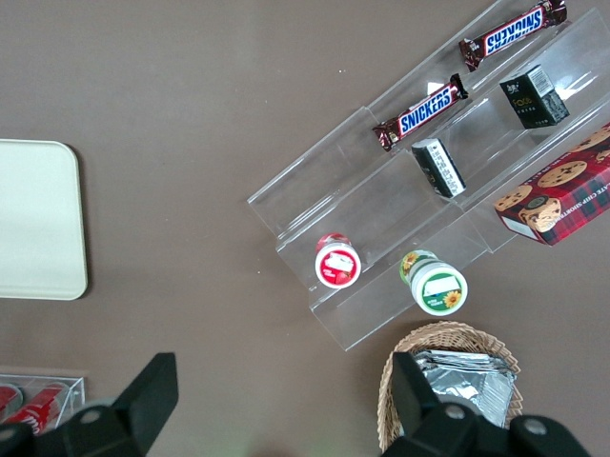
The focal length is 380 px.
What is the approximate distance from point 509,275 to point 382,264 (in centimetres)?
21.5

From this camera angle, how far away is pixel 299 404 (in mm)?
657

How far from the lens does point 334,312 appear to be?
0.589m

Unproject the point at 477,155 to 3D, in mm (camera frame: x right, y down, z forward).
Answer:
(254, -107, 577)

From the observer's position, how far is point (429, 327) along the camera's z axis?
608 mm

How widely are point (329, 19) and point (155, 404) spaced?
549 millimetres

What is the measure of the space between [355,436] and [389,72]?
0.606 meters

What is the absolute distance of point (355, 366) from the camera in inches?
25.39

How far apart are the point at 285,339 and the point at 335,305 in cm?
11.4

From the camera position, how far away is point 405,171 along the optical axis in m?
0.583

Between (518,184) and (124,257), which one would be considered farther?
(124,257)

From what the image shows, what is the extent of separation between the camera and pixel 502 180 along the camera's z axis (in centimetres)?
47.2

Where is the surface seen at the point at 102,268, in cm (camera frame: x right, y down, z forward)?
(-33.4, 7.0, 61.0)

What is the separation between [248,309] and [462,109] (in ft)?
1.474

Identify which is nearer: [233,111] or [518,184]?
[518,184]

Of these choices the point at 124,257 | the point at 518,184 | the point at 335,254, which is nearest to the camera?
the point at 335,254

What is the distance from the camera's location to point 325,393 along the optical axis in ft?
2.138

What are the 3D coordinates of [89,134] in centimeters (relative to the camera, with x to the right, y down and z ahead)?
(-32.9, -13.5, 56.6)

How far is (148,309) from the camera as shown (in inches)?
24.57

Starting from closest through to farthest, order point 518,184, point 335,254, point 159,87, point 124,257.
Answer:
point 335,254
point 518,184
point 159,87
point 124,257

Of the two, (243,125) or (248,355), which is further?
(248,355)

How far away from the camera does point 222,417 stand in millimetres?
660

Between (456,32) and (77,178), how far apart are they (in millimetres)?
597
